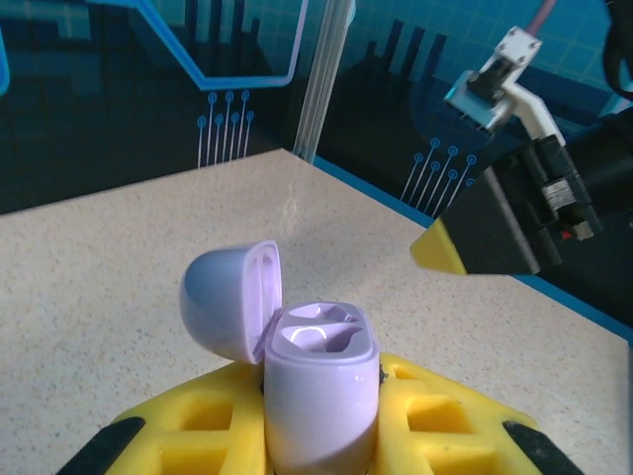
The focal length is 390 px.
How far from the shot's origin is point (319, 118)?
2.737ft

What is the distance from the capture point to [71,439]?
0.948 ft

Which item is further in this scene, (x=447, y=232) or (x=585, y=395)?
(x=585, y=395)

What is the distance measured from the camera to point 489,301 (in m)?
0.56

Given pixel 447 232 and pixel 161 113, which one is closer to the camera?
pixel 447 232

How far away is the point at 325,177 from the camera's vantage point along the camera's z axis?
2.563ft

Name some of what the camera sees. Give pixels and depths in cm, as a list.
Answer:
- purple case [318,390]: 5.7 cm

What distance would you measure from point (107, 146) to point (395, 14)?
20.91 inches

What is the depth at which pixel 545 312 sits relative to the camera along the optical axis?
0.58 metres

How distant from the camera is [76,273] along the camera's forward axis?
42.2cm

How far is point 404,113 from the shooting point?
73.3 cm

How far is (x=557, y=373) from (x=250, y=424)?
0.54 metres

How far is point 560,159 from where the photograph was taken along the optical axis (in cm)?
20.2

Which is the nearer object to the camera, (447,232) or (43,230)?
(447,232)

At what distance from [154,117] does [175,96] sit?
0.04 meters

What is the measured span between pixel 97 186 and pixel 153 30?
9.03 inches

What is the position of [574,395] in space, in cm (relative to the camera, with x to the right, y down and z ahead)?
(30.4, 18.7, 44.9)

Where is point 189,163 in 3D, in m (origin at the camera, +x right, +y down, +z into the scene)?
(-0.220, -0.126, 0.664)
